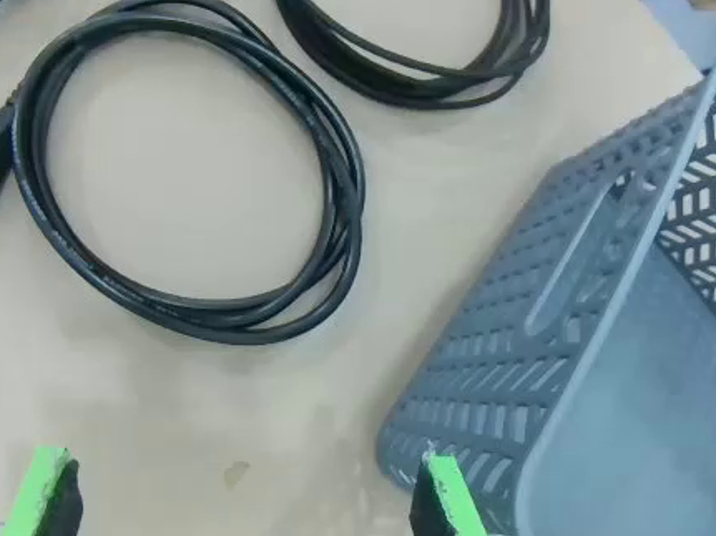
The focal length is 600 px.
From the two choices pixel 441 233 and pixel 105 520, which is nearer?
pixel 105 520

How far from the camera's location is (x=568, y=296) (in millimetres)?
193

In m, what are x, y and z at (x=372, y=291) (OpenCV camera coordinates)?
(0.007, 0.010, 0.273)

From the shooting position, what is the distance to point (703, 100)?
0.20m

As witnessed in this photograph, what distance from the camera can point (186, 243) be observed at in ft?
0.81

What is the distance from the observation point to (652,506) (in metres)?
0.31

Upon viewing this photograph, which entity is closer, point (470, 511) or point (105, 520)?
point (470, 511)

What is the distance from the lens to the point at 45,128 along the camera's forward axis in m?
0.23

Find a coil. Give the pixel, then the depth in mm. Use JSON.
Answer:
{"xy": [348, 198], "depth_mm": 263}

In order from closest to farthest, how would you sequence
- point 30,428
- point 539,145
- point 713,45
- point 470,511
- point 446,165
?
point 470,511 → point 30,428 → point 446,165 → point 539,145 → point 713,45

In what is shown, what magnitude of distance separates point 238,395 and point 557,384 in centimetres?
13.6

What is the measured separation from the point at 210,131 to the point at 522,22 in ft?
0.65

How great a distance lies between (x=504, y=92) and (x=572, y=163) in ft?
0.18

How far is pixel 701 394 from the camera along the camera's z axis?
33.3 centimetres

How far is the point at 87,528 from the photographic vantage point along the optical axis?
21.2cm

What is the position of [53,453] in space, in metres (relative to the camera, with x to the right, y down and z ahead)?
(-0.066, 0.040, 0.115)

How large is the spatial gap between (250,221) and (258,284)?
0.091 feet

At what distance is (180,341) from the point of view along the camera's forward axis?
240 mm
